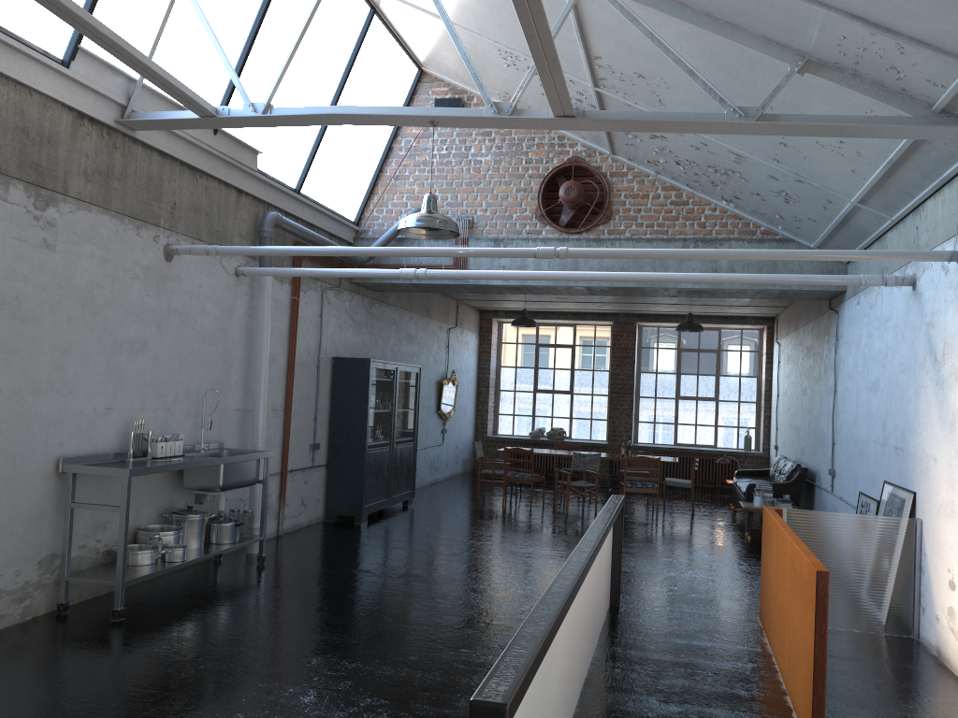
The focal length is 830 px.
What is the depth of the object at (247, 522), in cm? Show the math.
Opposite edges: (248, 509), (247, 540)
Physical size ≈ 31.8 cm
Apparent size = √((248 − 247)² + (540 − 509)²) = 31 px
Distance from the camera = focal length × physical size / apparent size = 830 × 31.8 / 31 = 851.4 cm
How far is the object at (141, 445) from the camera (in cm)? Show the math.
Opposite edges: (132, 430), (132, 461)
Physical size ≈ 27.1 cm
Apparent size = 461 − 430 = 31 px
Distance from the camera = focal length × physical size / apparent size = 830 × 27.1 / 31 = 725.6 cm
